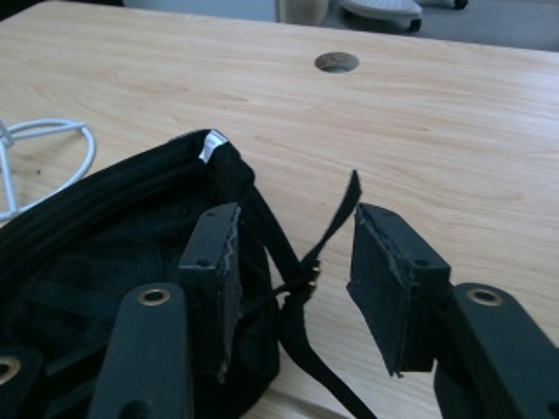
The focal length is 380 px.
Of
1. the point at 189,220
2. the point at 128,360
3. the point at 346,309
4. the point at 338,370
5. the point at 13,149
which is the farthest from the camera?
the point at 13,149

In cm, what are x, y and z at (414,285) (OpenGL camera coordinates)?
(2.6, -1.4, -7.3)

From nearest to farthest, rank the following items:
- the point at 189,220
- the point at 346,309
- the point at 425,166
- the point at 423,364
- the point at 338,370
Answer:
the point at 423,364
the point at 338,370
the point at 346,309
the point at 189,220
the point at 425,166

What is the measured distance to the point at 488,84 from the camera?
0.381 meters

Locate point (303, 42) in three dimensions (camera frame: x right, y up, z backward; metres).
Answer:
(0.029, 0.206, -0.468)

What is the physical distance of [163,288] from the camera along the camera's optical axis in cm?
7.0

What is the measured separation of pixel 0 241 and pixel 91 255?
5.1 cm

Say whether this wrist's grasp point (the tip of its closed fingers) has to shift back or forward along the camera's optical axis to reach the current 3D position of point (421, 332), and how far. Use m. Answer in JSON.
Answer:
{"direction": "back", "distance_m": 0.036}

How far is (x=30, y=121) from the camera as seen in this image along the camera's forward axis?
37.7 centimetres

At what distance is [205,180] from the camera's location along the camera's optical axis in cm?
25.9

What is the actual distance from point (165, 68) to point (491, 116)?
34.9 cm

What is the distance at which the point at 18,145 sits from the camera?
1.168 feet

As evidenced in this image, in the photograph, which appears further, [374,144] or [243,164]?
[374,144]

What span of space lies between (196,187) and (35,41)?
0.452 meters

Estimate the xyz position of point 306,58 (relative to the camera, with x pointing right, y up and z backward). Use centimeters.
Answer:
(3.1, 17.5, -44.0)

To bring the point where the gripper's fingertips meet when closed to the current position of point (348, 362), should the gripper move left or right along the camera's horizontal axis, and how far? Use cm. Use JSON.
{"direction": "right", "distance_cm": 3.2}

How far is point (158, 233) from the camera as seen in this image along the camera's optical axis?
0.824 ft

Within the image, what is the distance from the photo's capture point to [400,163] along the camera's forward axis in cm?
31.0

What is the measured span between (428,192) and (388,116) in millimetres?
101

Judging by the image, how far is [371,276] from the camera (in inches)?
3.62

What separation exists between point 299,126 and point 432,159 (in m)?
0.118

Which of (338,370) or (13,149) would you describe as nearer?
(338,370)

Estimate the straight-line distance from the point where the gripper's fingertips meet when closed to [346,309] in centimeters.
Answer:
12.9

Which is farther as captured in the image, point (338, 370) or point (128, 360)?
point (338, 370)

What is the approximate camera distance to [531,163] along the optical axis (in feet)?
0.990

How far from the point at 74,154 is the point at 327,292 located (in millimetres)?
264

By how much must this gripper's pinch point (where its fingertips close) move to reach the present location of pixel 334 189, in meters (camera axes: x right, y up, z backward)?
(0.037, 0.022, -0.181)
